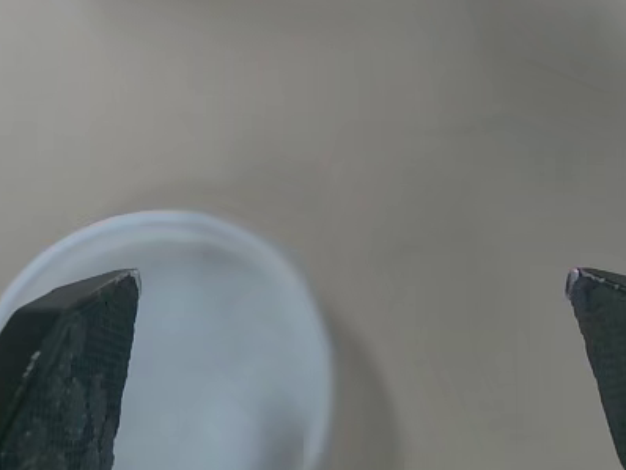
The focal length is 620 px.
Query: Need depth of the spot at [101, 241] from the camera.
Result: about 0.131 metres
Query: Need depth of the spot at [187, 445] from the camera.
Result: about 0.117 metres
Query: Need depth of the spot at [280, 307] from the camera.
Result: about 0.126 metres
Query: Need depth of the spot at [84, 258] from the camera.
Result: about 0.130 metres
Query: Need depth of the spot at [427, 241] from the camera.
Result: about 0.132 metres
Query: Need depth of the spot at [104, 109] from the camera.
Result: about 0.145 metres
